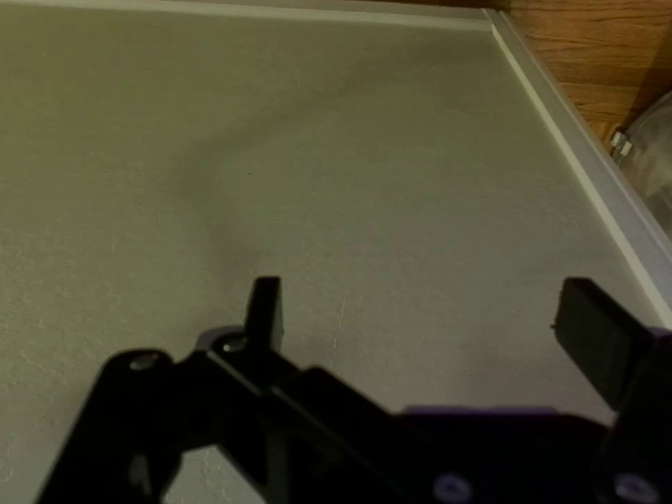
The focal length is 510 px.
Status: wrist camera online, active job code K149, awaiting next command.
depth of the spot located at (365, 176)
Tell me briefly.
=> 25.8 in or so.
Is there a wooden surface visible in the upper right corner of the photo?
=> Yes, a brown wooden surface is visible there.
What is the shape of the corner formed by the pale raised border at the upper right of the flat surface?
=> The border forms an angular corner where two straight edges meet.
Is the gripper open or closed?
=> It is open.
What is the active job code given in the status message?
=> K149
